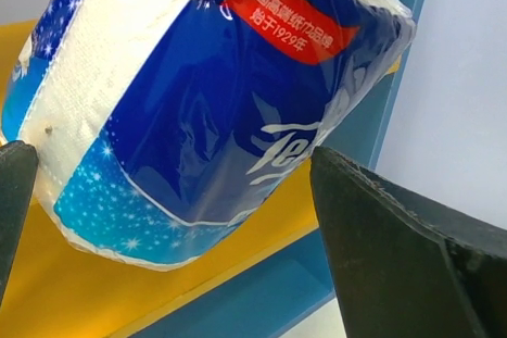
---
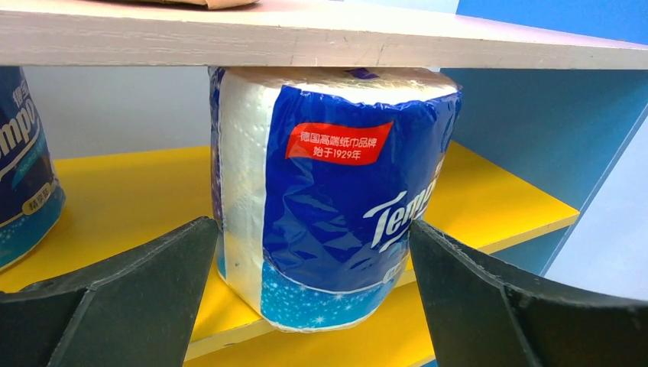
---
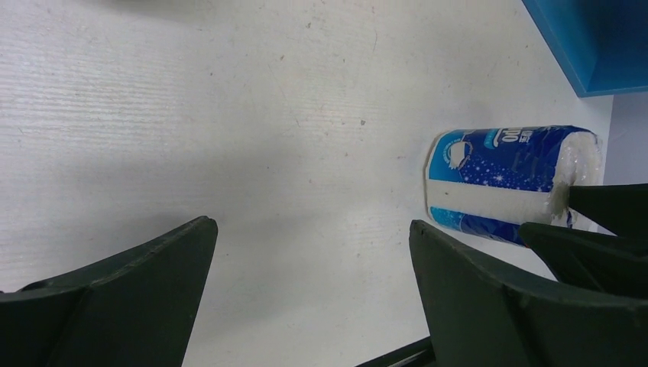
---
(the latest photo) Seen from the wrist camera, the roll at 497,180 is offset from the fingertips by 14 cm to the right.
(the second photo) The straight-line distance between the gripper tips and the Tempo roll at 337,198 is 4 cm.
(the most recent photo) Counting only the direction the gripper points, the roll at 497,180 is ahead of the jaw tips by 9 cm.
